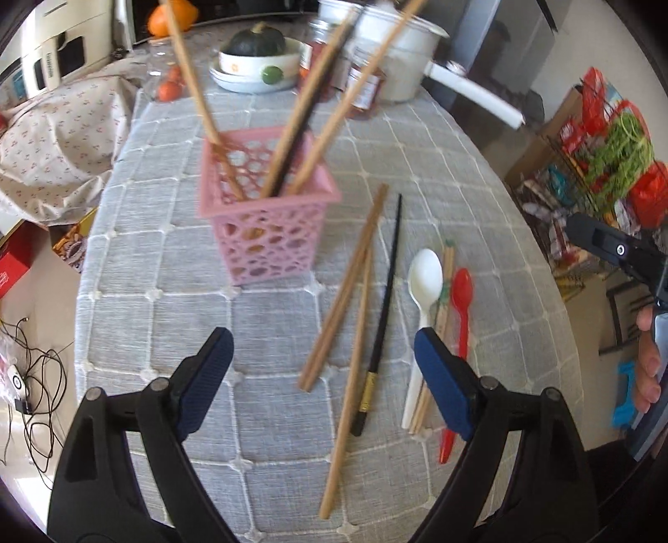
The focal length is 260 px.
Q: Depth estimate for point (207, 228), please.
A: Approximately 8.8 inches.
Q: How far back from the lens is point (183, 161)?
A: Looks like 10.2 inches.
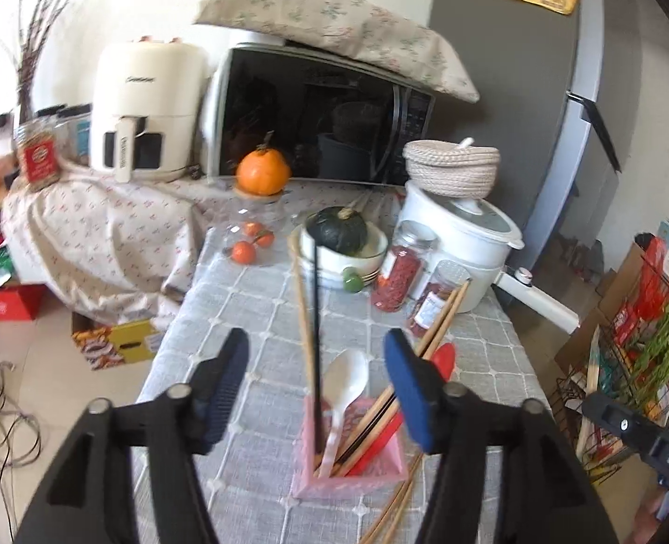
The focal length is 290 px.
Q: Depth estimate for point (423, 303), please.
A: Approximately 16.3 inches.
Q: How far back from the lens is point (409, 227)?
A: Looks like 16.1 inches.
